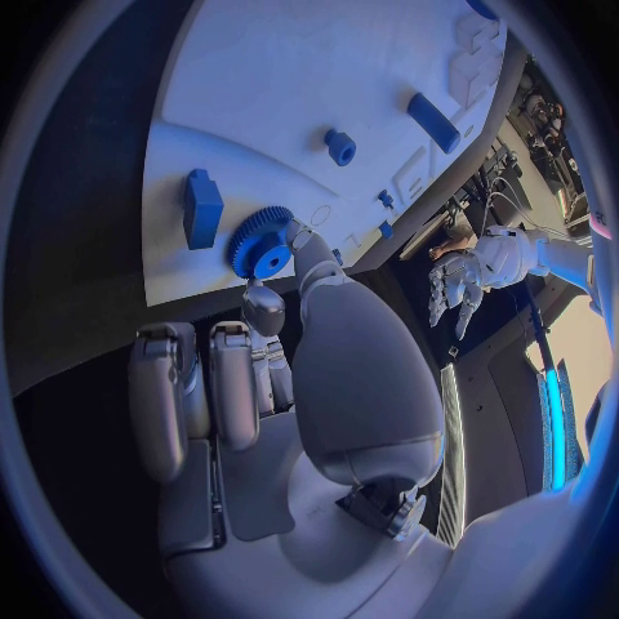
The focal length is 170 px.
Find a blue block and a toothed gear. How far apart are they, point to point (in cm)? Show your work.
Blue block: pixel (201, 208), depth ~ 5.7 cm
Toothed gear: pixel (261, 246), depth ~ 12.1 cm
Difference in the image plane ~ 1.0 cm
Depth difference = 12.1 - 5.7 = 6.4 cm
Straight-line distance = sqrt(difference in the image plane**2 + depth difference**2) = sqrt(1.0**2 + 6.4**2) = 6.5 cm
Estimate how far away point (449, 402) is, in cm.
163.4
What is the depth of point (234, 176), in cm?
7.9
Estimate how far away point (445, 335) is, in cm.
206.0
